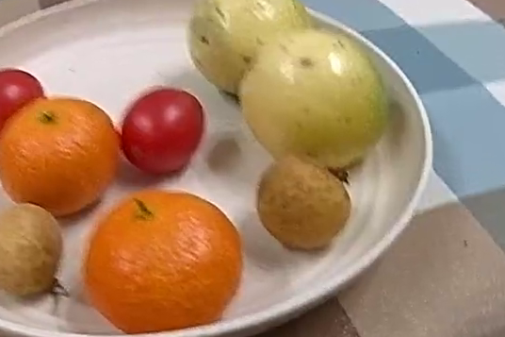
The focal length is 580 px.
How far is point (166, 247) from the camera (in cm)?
13.8
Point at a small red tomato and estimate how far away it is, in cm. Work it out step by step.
Position in the image: (158, 132)
Endpoints: (141, 170), (181, 91)
Size in the image = sqrt((181 - 141)^2 + (170 - 91)^2) = 89 px
Actual size ≈ 3.0 cm
Depth = focal length * actual size / size in the image = 580 * 3.0 / 89 = 19.6 cm
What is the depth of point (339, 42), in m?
0.183
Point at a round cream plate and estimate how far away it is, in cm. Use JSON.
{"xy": [106, 47], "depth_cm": 25.5}
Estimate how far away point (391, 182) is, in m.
0.196
